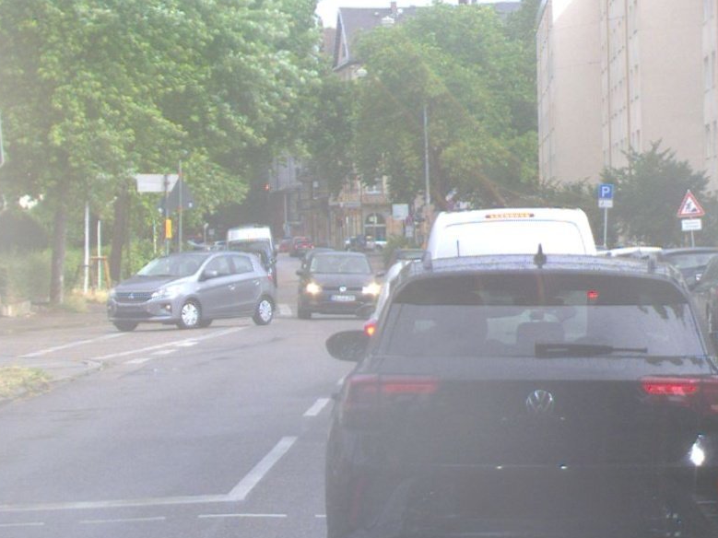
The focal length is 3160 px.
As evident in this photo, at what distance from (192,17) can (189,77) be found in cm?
162

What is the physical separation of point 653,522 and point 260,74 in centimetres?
6526

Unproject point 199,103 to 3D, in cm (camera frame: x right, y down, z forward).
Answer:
(-393, -405, 7838)

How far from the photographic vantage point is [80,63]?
75183mm

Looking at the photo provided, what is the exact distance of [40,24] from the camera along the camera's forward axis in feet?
250

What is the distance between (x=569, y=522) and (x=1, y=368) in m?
26.9

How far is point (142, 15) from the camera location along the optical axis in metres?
74.6

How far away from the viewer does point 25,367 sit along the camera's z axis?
125 feet

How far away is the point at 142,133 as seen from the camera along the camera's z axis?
7420cm

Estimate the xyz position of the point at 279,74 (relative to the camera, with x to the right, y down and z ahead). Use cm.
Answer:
(-192, -472, 7722)

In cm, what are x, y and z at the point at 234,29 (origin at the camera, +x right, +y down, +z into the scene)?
(-304, -581, 7731)

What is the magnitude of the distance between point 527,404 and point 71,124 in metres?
64.6

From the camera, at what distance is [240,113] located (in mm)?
77020

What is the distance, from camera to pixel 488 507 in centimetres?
1194

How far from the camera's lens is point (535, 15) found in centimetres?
2664

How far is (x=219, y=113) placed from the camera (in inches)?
3037
